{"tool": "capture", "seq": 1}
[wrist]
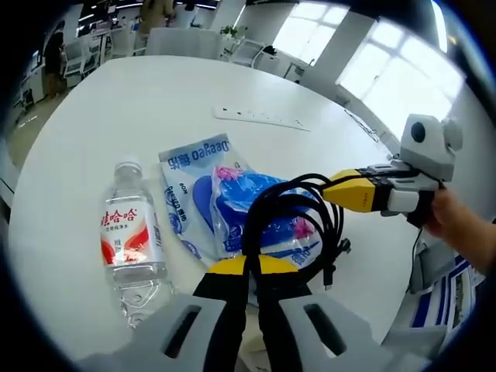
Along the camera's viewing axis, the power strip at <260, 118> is 0.370 m out.
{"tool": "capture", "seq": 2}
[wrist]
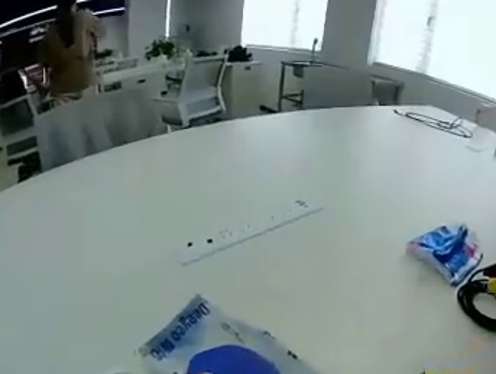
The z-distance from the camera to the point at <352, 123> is 1.110 m.
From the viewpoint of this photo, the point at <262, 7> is 3.872 m away.
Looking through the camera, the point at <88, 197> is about 0.630 m away.
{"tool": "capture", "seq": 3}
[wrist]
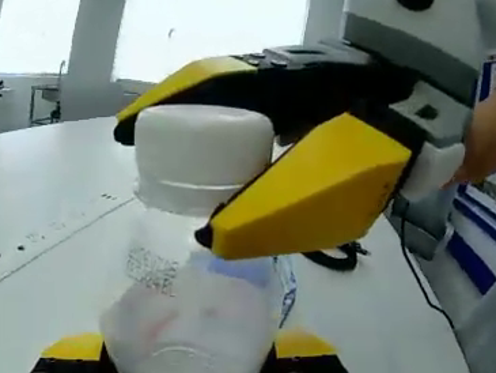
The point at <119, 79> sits 2.585 m from the camera.
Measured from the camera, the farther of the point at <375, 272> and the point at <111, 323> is the point at <375, 272>.
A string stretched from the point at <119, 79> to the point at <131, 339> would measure 3.042 m.
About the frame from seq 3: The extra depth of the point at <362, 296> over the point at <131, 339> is 0.294 m.
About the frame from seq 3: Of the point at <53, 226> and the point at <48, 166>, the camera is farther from the point at <48, 166>.
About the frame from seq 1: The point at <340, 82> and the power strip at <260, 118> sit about 2.797 m from each other.
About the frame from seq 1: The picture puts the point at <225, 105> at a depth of 0.354 m.
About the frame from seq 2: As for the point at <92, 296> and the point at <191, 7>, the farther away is the point at <191, 7>.
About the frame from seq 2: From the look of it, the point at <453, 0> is 1.777 m from the camera.
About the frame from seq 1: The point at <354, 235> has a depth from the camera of 0.257 m.
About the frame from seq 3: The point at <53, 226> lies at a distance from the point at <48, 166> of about 0.260 m.
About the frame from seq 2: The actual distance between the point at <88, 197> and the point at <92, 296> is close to 0.311 m.
